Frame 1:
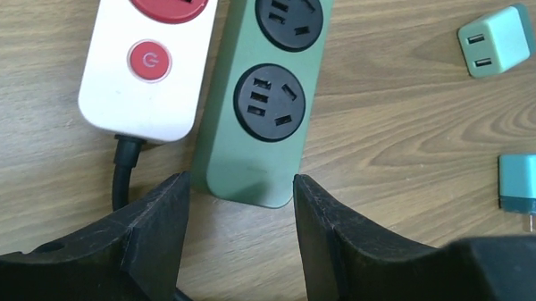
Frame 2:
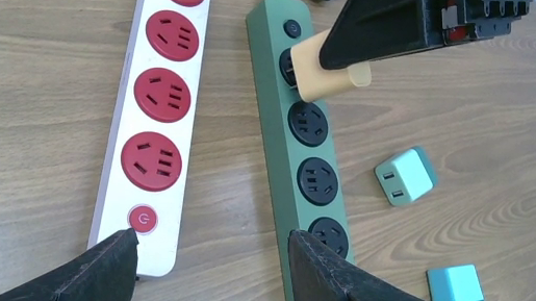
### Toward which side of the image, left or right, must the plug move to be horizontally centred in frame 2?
left

